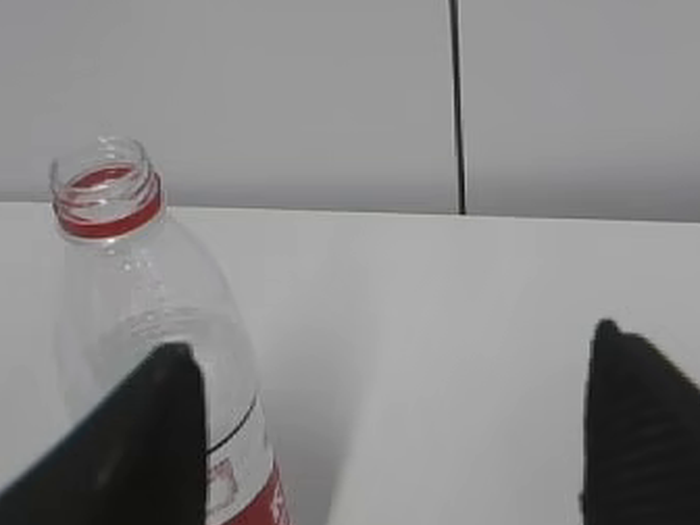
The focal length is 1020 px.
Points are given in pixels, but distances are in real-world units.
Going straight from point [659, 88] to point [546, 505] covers 248 mm.
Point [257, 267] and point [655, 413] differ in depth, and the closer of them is point [655, 413].
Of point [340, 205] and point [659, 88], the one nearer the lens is point [659, 88].
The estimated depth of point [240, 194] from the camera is 672 mm.
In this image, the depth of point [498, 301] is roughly 567 mm.
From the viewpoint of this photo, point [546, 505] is 463 mm away.
